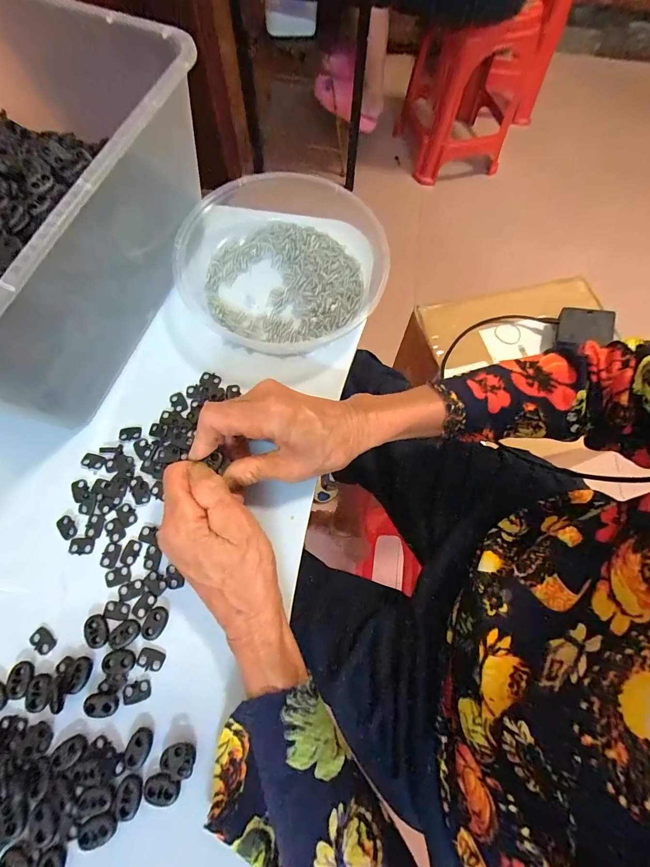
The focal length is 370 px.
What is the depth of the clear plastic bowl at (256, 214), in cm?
35.1
